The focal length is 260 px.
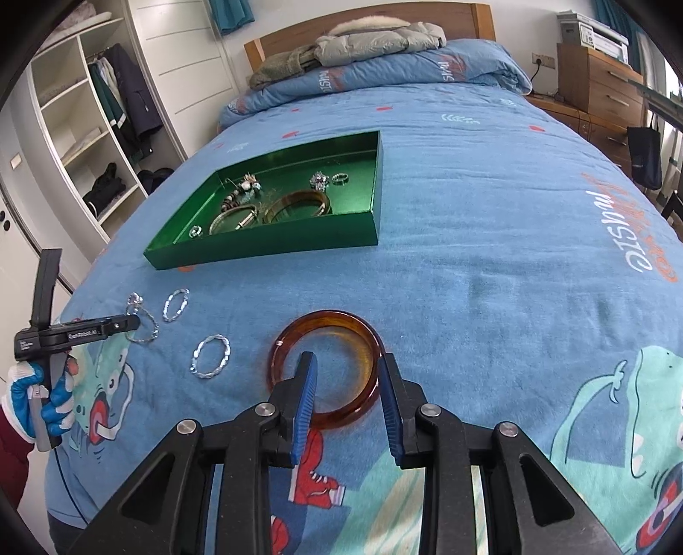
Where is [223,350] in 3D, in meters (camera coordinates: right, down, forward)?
(-0.097, 0.046, 0.185)

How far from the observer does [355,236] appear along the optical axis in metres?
0.211

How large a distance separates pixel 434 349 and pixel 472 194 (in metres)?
0.180

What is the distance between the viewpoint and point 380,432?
127mm

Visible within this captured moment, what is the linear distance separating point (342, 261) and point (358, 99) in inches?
31.62

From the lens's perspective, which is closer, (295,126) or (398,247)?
(398,247)

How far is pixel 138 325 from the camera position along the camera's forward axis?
0.777ft

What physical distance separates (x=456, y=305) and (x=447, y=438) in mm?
116

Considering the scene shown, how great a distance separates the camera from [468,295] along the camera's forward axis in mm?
168

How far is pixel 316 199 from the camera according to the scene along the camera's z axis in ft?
0.903

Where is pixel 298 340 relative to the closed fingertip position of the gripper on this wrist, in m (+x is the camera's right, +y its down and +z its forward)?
(-0.034, -0.003, 0.044)

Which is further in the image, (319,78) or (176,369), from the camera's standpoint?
(319,78)

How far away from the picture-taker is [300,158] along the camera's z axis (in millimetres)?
371

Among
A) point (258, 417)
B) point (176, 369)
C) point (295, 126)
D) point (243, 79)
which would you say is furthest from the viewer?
point (243, 79)

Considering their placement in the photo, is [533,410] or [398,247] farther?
[398,247]

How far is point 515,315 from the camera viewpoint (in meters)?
0.149

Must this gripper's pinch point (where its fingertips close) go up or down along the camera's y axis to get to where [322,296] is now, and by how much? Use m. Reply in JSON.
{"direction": "up", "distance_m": 0.032}

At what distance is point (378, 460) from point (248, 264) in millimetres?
200

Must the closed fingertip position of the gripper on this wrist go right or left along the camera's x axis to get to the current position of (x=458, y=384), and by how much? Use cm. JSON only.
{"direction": "right", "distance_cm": 6.1}

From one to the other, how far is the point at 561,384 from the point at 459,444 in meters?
0.109

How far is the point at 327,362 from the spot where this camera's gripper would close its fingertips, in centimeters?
3.5

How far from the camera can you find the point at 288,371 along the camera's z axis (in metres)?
0.161

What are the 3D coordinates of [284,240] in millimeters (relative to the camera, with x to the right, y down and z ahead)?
(-56, -44, 225)

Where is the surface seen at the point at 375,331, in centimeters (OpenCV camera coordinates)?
(1.7, 2.4, 15.6)

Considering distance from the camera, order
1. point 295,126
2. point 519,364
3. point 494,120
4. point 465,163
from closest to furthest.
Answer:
point 519,364
point 465,163
point 494,120
point 295,126

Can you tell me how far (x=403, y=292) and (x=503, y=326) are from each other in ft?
0.241

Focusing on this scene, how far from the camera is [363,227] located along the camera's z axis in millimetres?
203
